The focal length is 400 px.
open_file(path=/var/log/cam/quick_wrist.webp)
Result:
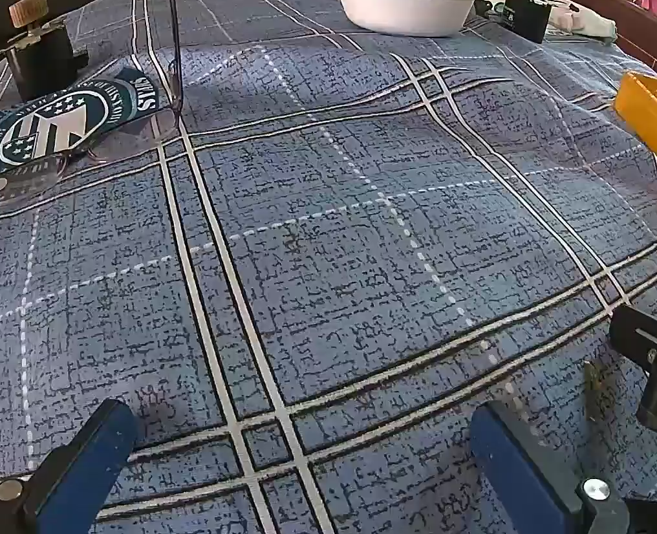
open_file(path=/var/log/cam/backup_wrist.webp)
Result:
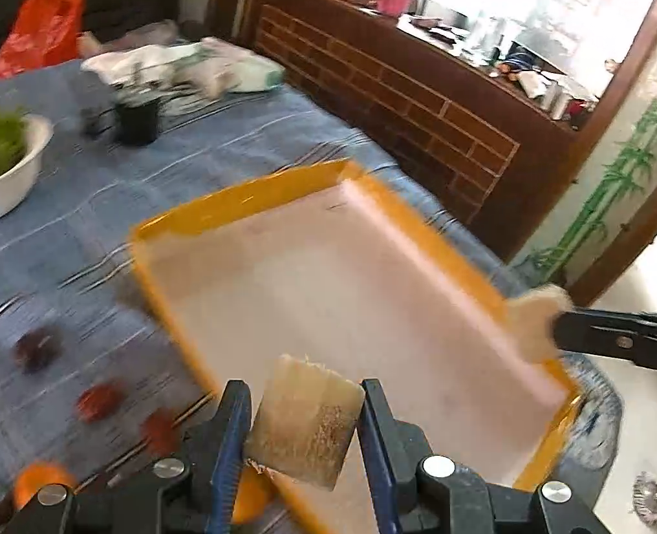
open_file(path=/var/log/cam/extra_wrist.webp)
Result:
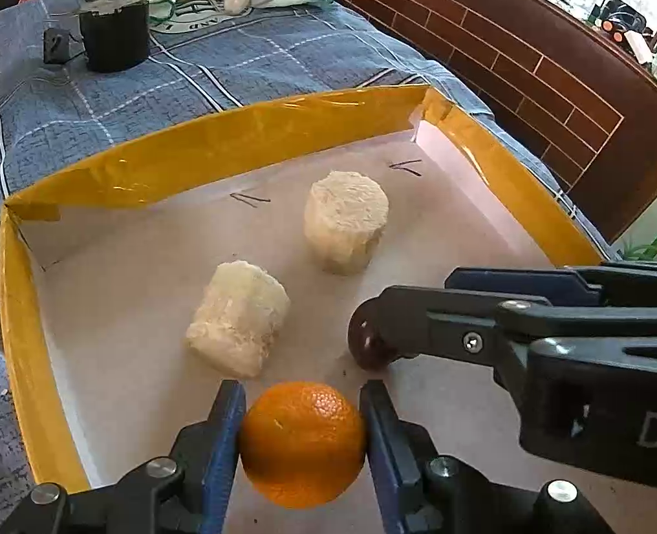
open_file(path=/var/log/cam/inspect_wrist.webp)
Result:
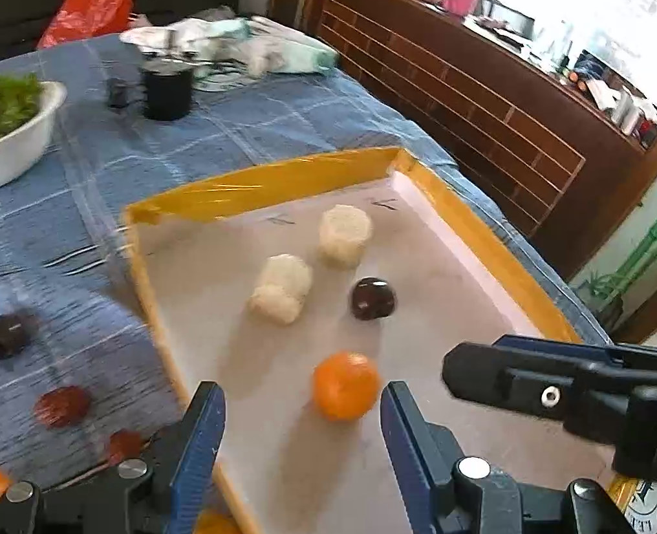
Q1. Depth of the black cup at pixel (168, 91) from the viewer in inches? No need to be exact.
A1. 13 inches

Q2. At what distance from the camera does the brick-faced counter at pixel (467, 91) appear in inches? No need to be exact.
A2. 34 inches

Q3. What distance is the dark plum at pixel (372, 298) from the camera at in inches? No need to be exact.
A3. 10 inches

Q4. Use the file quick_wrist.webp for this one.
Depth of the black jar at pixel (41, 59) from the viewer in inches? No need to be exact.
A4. 9 inches

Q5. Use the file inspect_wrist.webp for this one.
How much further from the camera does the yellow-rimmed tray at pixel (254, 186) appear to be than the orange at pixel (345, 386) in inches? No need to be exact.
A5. 3 inches

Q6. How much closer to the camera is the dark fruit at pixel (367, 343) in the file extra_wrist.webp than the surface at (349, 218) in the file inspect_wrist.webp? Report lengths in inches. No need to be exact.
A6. 5 inches

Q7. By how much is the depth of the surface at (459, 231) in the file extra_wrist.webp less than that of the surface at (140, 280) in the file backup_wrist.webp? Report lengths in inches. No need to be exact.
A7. 3 inches

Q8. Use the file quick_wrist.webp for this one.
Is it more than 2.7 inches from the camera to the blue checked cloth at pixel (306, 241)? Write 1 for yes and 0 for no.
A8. 1

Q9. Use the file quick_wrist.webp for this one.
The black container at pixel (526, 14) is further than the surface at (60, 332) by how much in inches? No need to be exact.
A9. 9 inches

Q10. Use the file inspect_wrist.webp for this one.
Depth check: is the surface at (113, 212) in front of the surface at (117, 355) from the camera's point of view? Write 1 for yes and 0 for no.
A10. 0

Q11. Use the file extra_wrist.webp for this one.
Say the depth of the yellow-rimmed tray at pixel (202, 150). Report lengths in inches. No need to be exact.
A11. 7 inches

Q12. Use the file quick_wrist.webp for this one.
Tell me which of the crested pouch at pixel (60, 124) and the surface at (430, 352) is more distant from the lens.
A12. the crested pouch at pixel (60, 124)

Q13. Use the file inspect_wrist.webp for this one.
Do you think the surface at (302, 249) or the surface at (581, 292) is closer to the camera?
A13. the surface at (302, 249)

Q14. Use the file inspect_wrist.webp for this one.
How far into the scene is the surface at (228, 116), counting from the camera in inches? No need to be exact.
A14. 15 inches

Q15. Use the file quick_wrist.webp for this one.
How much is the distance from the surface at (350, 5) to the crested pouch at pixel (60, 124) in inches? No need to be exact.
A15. 10 inches

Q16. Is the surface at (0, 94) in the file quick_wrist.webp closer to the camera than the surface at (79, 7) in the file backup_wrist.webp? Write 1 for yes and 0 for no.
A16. 1

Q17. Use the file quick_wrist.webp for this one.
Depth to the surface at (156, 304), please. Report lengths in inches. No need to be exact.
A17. 5 inches

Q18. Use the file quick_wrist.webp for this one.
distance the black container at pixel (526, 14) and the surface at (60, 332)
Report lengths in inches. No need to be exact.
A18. 20 inches

